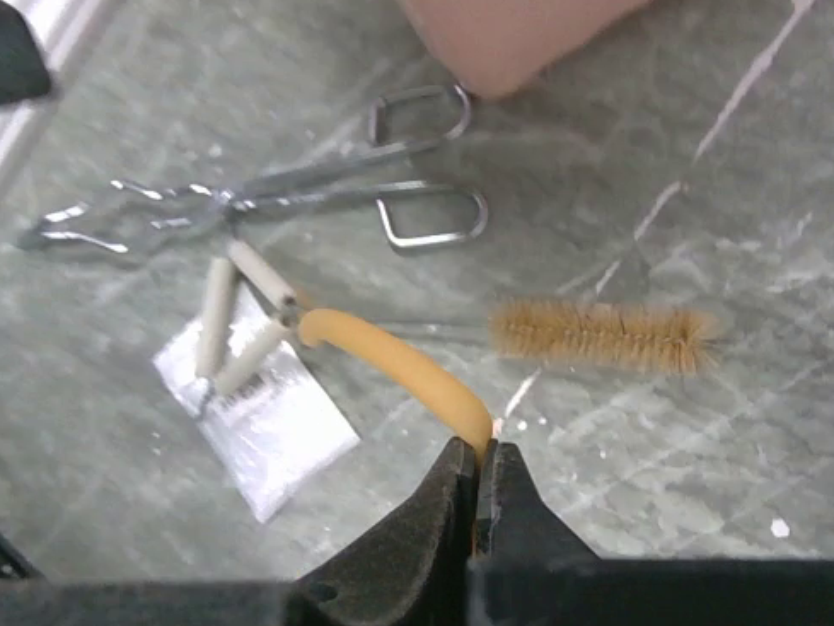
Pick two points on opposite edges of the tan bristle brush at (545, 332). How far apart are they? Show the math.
Physical size ≈ 13.9 cm
Endpoints: (391, 322), (711, 344)
Apparent size = √((711 − 391)² + (344 − 322)²) = 321 px
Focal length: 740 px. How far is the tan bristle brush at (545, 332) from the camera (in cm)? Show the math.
Depth = focal length × physical size / apparent size = 740 × 13.9 / 321 = 32.0 cm
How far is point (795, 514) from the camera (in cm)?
29.4
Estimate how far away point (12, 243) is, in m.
0.371
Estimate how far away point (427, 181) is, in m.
0.336
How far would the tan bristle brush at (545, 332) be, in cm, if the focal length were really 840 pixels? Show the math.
Depth = focal length × physical size / apparent size = 840 × 13.9 / 321 = 36.4 cm
